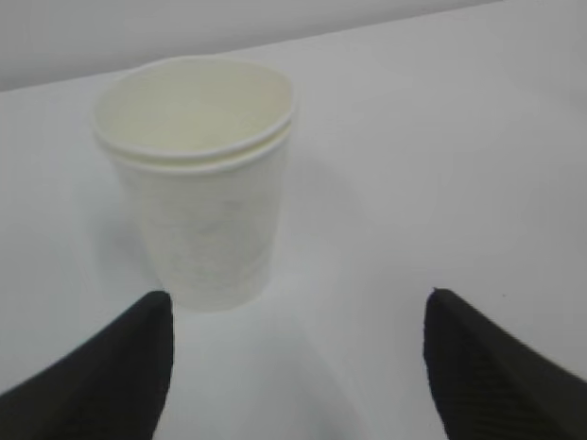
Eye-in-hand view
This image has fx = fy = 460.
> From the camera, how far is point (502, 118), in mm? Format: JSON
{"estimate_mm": 330}
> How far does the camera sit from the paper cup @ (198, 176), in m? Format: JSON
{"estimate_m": 0.146}
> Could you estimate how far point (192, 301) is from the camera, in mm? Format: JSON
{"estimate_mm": 194}
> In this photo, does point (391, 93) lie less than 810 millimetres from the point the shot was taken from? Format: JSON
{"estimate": true}
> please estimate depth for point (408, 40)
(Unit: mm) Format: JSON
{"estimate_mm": 439}
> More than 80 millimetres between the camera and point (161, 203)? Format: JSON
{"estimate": true}
